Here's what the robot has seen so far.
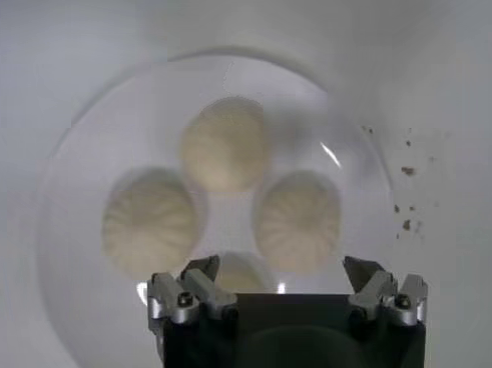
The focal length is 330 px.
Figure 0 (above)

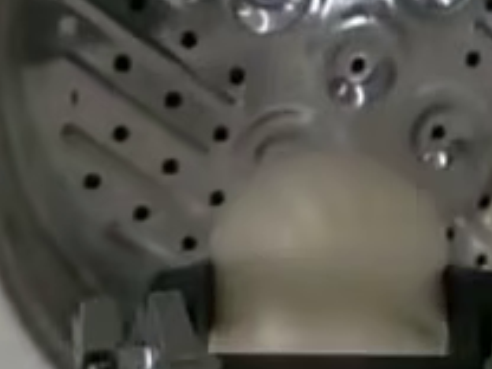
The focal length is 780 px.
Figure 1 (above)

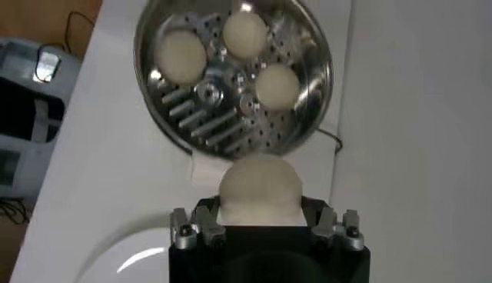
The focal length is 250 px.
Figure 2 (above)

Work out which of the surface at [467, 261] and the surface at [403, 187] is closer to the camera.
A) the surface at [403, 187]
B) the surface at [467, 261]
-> B
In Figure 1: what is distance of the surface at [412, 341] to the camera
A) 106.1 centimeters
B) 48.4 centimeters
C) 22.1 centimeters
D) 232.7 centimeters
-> C
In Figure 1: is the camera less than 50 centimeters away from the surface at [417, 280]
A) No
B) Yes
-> B
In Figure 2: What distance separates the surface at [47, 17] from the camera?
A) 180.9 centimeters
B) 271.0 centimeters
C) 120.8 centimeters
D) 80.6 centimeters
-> C
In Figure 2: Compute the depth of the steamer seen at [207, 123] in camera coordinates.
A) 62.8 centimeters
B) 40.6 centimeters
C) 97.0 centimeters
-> B
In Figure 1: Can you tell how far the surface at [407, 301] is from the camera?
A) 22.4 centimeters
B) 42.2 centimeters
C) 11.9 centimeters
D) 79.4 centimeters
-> A
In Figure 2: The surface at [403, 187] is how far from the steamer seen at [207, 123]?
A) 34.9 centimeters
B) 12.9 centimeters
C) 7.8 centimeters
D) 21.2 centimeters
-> A
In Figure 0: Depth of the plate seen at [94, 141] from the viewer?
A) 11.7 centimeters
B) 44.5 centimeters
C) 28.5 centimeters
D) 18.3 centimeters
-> C
